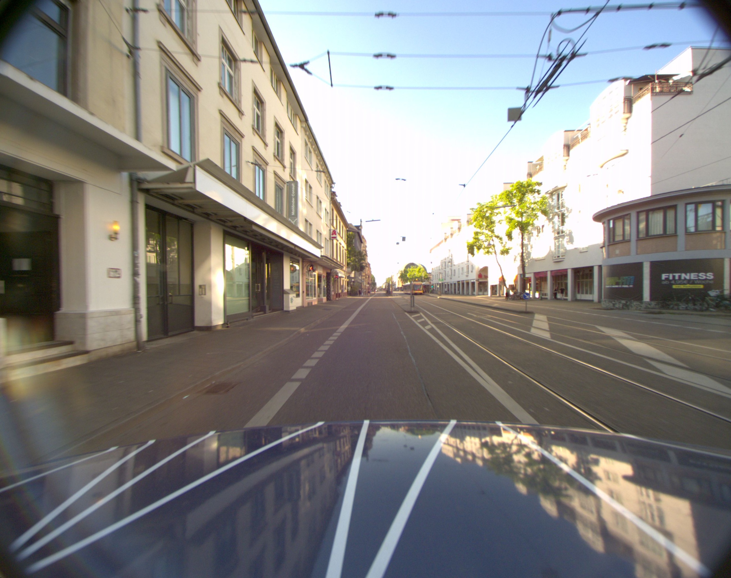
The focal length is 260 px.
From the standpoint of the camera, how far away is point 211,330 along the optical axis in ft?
27.8

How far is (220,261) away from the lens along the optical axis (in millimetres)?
8875

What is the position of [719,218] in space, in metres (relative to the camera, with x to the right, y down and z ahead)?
(18.70, -3.86, 13.61)

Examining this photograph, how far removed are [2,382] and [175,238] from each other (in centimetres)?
566

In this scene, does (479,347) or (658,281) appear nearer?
(479,347)

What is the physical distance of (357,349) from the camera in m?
9.38

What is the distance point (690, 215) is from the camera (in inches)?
540

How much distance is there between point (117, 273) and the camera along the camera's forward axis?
5434 mm

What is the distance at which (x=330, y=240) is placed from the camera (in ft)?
93.1

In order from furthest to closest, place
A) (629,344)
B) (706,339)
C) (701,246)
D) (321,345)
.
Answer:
(701,246)
(706,339)
(629,344)
(321,345)

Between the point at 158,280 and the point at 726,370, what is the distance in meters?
16.3

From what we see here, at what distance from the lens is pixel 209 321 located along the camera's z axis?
27.4 feet

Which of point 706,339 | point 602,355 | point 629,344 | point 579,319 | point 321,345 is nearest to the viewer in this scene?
point 321,345

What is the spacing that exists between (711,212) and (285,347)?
2187 cm

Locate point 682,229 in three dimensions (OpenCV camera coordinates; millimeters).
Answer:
(17385, -3407, 14165)

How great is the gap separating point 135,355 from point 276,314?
8.57 m

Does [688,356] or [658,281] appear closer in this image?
[688,356]

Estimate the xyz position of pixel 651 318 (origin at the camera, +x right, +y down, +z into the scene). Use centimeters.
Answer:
(1658, 157, 1498)

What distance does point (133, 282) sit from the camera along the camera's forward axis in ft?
18.8

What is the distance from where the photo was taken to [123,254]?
5.56 metres

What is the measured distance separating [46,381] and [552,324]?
2277 cm

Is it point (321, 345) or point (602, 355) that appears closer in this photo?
point (321, 345)

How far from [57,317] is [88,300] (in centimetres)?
57
